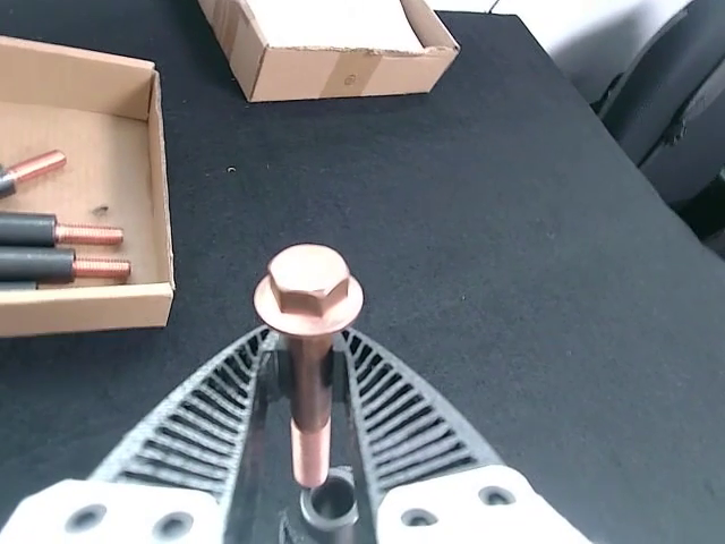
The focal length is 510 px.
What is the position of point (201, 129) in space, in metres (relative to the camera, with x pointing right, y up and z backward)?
(-0.109, 0.094, -0.343)

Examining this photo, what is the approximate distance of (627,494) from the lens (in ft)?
1.019

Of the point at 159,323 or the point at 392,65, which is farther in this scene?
the point at 392,65

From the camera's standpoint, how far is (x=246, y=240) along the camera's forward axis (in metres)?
0.310

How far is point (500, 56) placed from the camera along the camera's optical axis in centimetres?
54.3

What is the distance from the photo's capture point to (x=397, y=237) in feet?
1.160

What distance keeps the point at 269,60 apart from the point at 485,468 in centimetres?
33.1

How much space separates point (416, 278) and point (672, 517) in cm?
21.4

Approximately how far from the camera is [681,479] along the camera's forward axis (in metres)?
0.331

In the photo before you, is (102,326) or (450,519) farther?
(102,326)

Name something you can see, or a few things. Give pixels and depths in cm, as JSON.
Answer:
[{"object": "copper bolt", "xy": [307, 292], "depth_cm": 10.2}]

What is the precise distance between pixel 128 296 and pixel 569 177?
38.7 centimetres

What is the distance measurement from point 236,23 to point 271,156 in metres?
0.101

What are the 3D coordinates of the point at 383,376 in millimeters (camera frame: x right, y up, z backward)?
(4, -22, -107)

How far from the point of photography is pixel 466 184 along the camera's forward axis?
41.0cm

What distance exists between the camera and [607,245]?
43.3 centimetres

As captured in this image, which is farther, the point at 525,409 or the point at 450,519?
the point at 525,409

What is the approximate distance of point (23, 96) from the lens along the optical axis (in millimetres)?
297
